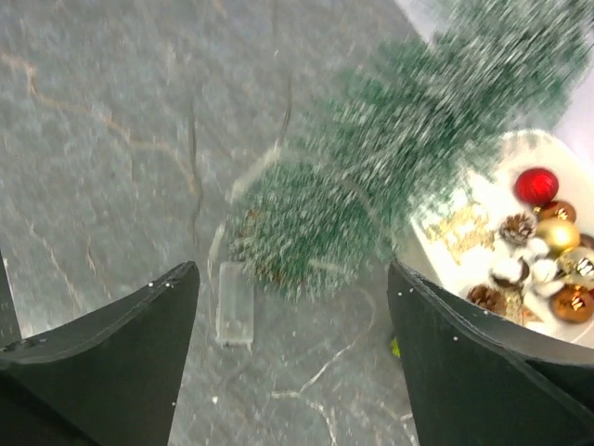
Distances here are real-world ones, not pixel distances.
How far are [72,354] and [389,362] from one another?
0.40 metres

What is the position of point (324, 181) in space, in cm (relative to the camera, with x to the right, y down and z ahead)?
(1.7, -2.6, 25.3)

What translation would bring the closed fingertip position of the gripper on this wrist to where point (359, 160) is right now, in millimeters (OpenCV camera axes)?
(37, -53, 78)

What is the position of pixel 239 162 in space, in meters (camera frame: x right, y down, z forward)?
(-0.067, -0.071, 0.472)

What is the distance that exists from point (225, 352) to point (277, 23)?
1.619ft

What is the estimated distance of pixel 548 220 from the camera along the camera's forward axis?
56.2cm

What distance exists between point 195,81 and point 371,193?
0.36 metres

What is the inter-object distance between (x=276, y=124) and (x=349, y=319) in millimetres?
261

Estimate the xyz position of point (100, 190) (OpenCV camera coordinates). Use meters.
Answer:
(-0.196, -0.033, 0.397)

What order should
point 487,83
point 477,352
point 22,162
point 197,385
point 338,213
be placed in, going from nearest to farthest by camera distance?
point 477,352
point 487,83
point 338,213
point 197,385
point 22,162

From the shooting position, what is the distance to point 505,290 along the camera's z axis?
0.51 metres

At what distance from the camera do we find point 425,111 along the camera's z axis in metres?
0.20

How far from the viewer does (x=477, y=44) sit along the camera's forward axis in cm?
18.2

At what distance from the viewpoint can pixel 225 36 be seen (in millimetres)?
562

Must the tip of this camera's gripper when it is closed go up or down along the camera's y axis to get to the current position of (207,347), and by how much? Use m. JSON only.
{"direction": "down", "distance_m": 0.096}

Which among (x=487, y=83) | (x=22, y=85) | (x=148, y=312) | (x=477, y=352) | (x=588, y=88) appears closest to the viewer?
(x=477, y=352)

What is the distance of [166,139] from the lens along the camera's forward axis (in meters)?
0.45

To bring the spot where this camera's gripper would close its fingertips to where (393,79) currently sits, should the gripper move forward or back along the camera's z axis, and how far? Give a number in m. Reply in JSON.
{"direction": "forward", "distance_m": 0.068}

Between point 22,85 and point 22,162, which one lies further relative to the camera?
point 22,85

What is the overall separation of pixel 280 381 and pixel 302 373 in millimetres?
23

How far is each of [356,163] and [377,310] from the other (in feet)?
0.85

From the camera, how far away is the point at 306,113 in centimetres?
54.7

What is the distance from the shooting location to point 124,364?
0.283 feet

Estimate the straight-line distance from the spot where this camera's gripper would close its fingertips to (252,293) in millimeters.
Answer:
263

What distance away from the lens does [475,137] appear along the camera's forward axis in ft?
0.64

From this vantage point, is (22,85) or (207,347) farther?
(22,85)

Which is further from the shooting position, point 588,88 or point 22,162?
point 588,88
